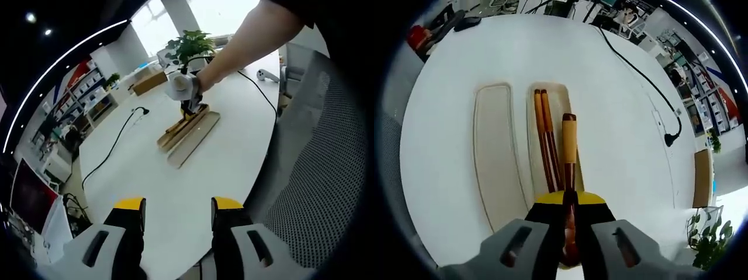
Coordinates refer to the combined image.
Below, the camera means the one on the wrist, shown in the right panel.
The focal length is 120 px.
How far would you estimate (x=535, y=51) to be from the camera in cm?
19.5

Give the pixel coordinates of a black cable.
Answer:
[640, 73]

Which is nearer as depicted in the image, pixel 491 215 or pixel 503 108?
pixel 491 215

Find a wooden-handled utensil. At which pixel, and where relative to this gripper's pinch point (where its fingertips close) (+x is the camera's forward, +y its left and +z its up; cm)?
(569, 145), offset (0.4, 0.9, 4.5)

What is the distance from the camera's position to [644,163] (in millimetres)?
201

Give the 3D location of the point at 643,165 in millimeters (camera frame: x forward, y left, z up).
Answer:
(198, -144, -55)

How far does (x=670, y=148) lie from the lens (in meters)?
0.265

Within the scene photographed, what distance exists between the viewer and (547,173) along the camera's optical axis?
135 mm

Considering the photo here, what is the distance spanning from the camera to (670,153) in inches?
10.04

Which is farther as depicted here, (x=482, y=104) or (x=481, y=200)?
(x=482, y=104)

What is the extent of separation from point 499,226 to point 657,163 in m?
0.309

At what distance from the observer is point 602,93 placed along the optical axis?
0.216 meters

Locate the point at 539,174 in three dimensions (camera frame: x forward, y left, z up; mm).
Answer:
(133, 31, -42)

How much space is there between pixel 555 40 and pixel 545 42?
3.1 cm

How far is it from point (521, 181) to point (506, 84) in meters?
0.137

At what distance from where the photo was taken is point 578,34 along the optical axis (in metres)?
0.280

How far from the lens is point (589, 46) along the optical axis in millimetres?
268

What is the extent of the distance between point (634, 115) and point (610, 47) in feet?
0.876

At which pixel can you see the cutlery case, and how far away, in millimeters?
(494,154), 123 millimeters

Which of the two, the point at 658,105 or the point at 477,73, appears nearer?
the point at 477,73
